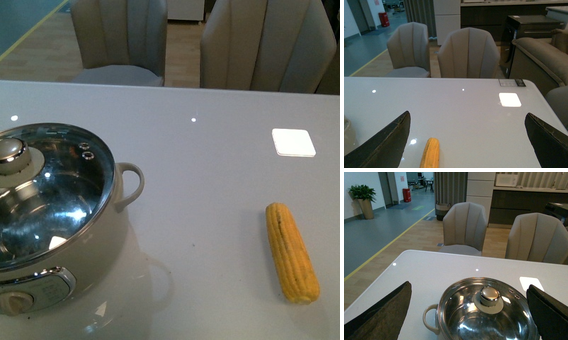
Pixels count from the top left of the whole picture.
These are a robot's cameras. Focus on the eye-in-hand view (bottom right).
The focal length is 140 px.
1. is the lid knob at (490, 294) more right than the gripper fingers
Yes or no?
Yes.
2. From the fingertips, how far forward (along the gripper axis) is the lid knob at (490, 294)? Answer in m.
0.156
